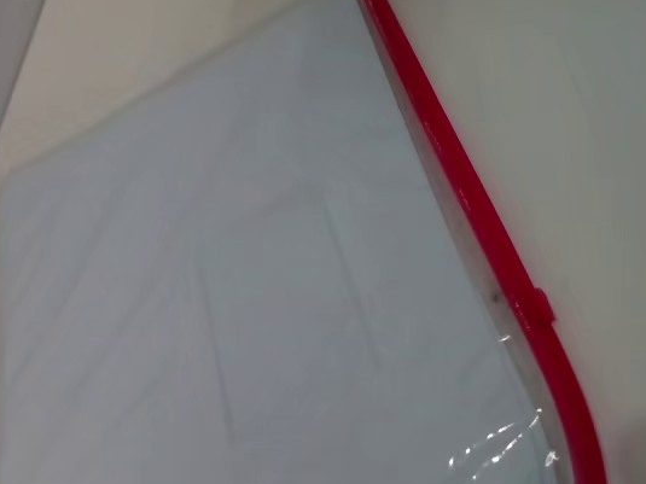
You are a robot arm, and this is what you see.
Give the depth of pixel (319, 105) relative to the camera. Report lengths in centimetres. 32.0cm.
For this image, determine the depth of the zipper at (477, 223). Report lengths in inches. 10.0in.
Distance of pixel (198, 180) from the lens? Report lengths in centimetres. 33.3cm.
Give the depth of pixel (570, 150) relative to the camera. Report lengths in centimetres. 25.2cm.
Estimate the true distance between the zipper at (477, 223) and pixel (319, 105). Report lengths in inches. 3.9in.
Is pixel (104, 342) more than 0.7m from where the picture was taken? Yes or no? No.
